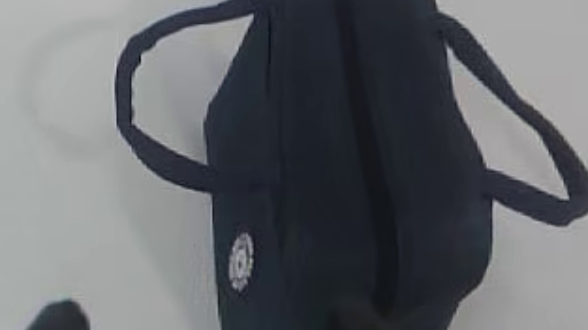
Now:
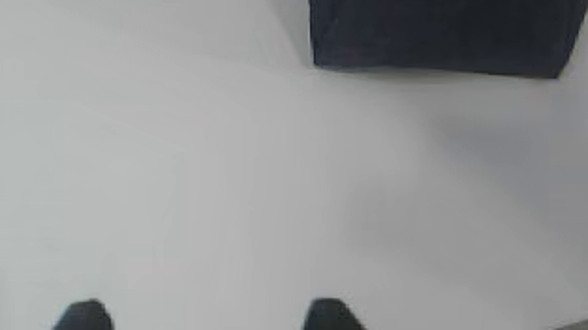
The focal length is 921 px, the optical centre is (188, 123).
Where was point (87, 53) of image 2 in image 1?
out of view
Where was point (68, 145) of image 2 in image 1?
out of view
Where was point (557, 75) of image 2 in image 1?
out of view
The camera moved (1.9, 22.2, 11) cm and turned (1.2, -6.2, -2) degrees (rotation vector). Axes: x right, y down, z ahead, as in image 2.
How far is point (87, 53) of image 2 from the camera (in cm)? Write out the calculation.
Match in image 1: out of view, so can't triangulate
Depth by eye ≈ 45.9 cm
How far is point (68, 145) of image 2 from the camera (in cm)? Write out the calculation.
Match in image 1: out of view, so can't triangulate
Depth by eye ≈ 42.5 cm
